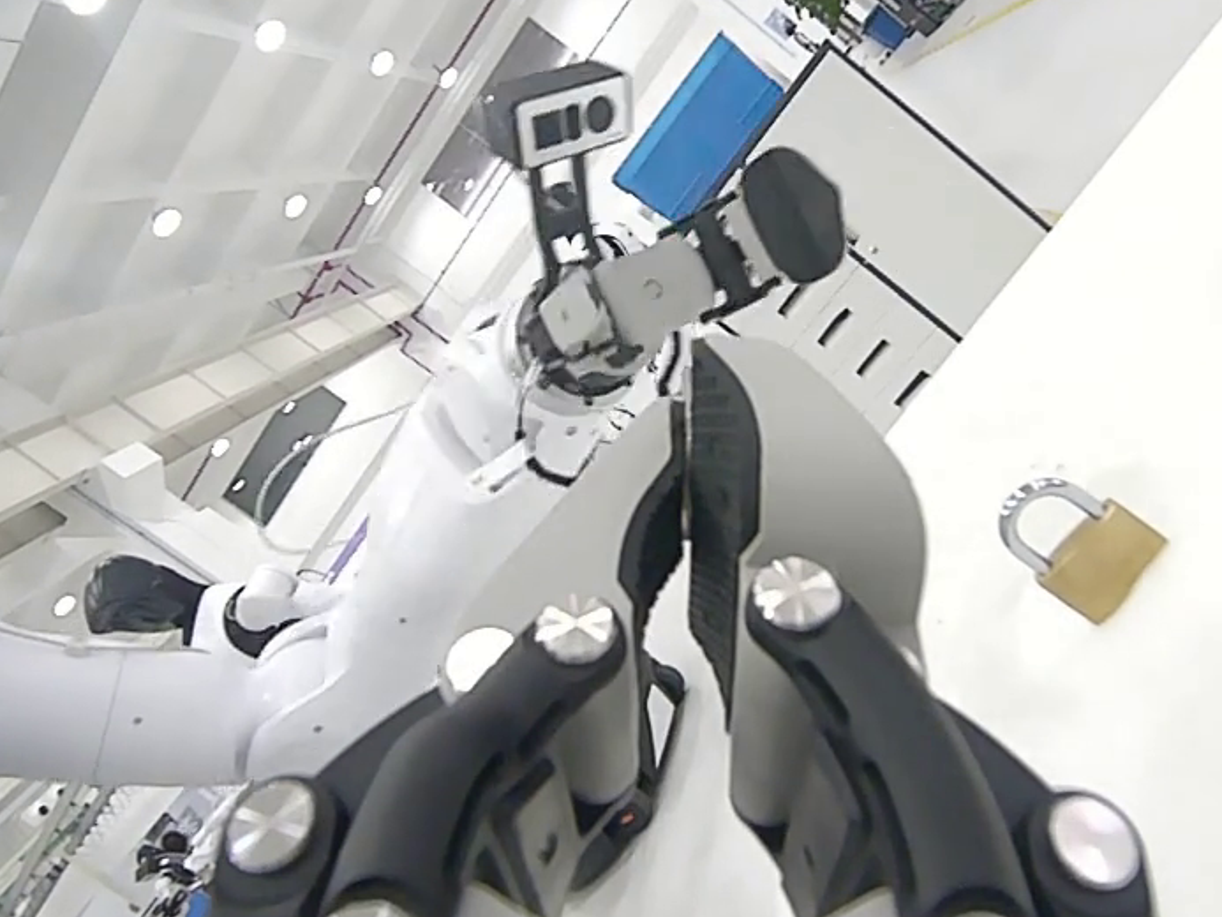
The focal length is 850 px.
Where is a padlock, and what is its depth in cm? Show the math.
Pixel: (1094, 572)
Opposite edges: (1041, 583), (1100, 501)
Size in pixels = √((1100 − 1041)² + (583 − 501)²) = 101 px
Actual size ≈ 3.7 cm
Depth = focal length × actual size ÷ size in pixels = 850 × 3.7 ÷ 101 = 31.1 cm
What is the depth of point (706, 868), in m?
0.47
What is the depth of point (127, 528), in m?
4.30
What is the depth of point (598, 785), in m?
0.09
